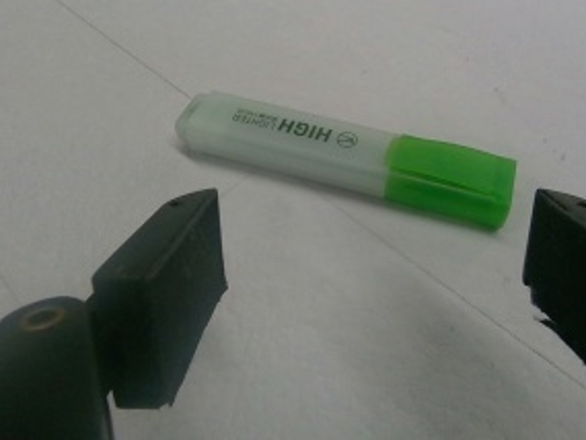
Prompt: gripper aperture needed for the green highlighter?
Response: roughly 2.1 centimeters

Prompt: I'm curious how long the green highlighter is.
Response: It measures roughly 11.7 centimeters.

